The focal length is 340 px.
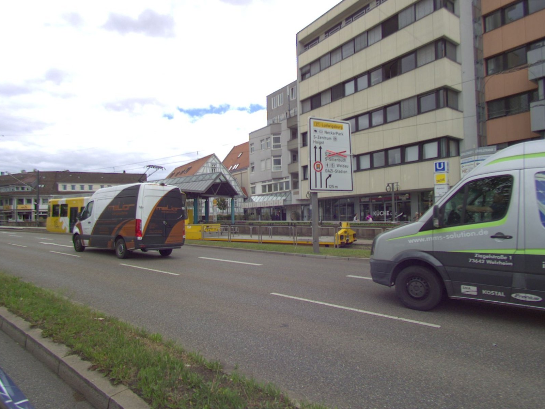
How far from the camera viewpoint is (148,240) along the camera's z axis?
10592 millimetres

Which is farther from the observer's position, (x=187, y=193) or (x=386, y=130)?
(x=386, y=130)

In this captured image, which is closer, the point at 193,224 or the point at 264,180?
the point at 193,224

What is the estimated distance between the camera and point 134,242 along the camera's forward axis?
436 inches

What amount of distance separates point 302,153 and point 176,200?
29.9 meters

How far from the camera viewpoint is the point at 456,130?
27.1 meters

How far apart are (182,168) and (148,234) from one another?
198 feet

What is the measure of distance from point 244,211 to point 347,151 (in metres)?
46.9

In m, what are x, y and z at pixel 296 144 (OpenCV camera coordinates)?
(2.98, -7.15, 41.77)

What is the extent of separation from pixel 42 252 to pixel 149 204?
6.93m

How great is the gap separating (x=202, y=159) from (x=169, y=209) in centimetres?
5120

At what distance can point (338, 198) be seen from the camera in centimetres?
3706

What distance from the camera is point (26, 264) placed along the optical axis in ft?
33.6

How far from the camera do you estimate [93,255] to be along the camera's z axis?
517 inches

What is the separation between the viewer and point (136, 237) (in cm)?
1104

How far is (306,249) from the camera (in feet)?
49.6

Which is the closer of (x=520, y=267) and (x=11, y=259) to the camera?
(x=520, y=267)

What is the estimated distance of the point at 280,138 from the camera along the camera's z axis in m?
47.8

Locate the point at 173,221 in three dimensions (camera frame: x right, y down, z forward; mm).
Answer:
(-3227, 519, 10985)

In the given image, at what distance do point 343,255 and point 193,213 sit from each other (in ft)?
19.5

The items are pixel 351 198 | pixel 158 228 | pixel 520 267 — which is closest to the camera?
pixel 520 267

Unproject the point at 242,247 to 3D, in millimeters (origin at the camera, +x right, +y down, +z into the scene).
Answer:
(-1431, 2016, 16254)

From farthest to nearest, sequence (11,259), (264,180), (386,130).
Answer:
(264,180), (386,130), (11,259)
